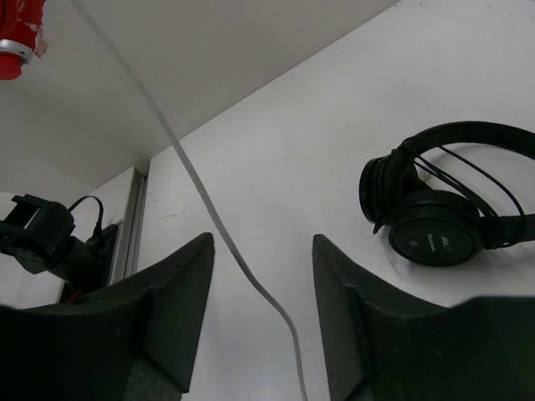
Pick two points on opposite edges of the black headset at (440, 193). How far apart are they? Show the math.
Real span ≈ 13.5 cm
Opposite edges: (359, 193), (512, 193)
Span in the image = 512 − 359 = 153 px
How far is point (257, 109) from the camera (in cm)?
65.6
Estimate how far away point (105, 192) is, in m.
0.73
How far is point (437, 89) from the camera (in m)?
0.43
